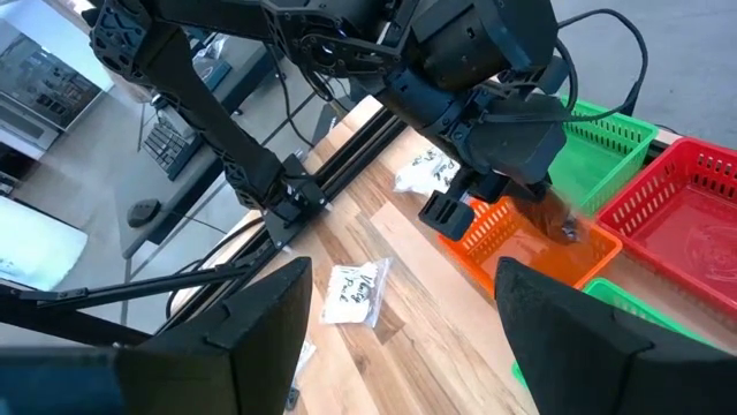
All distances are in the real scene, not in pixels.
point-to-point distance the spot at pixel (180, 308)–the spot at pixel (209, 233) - 190.9 cm.
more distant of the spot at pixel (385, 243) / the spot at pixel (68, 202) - The spot at pixel (68, 202).
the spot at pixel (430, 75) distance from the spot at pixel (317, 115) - 239.9 cm.
